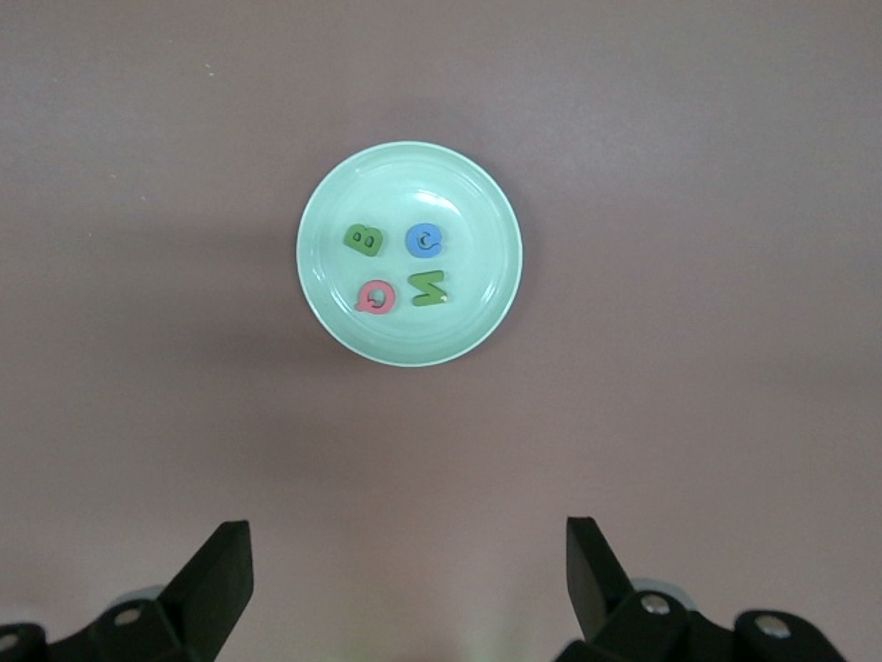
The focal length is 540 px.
| the green plate at <411, 254> measured width | 19.8 cm |
| the green letter at <433, 295> distance from lens | 49.5 cm |
| the green plate at <411, 254> distance to camera | 48.6 cm |
